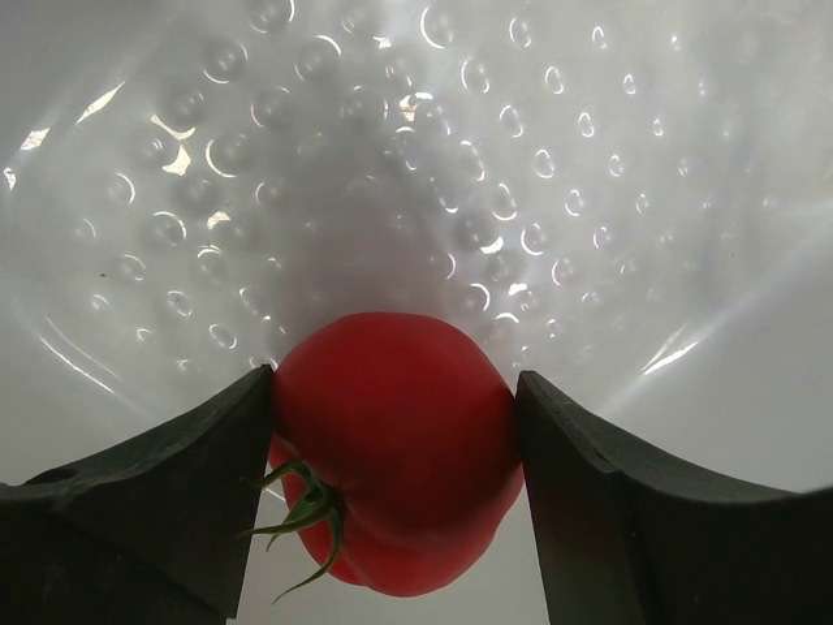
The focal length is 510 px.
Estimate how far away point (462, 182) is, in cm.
16.6
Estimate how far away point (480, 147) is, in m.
0.162
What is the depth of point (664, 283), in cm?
19.0
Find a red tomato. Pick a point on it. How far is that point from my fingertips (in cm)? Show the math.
Where the fingertips would meet: at (398, 383), depth ≈ 14.9 cm
Red tomato: at (391, 456), depth ≈ 12.0 cm
Ahead = object depth - fingertip depth = 12.0 - 14.9 = -2.9 cm
Right of the fingertips ≈ 0.0 cm
Down from the fingertips ≈ 1.4 cm
Total distance = sqrt(ahead^2 + right^2 + down^2) = sqrt((-2.9)^2 + 0.0^2 + 1.4^2) = 3.2 cm
